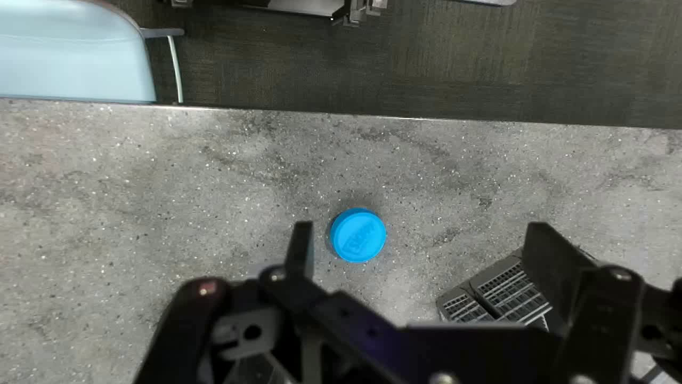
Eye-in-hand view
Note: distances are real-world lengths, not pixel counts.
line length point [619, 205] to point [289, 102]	100.0cm.
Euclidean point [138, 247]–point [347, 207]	25.9cm.
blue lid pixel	[358, 235]
